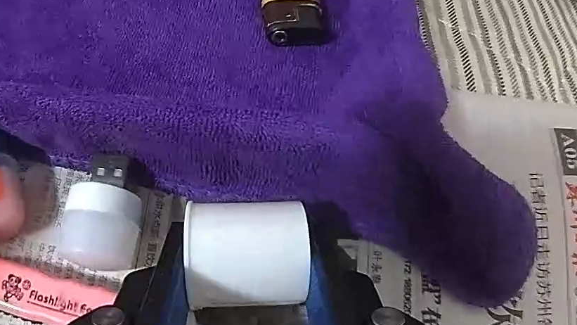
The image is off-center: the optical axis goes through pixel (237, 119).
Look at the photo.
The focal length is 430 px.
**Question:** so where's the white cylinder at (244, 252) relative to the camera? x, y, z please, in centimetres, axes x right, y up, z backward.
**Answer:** (-0.1, -3.0, -10.1)

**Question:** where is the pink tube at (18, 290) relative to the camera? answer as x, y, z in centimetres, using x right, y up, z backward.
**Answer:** (-6.8, -4.8, -10.7)

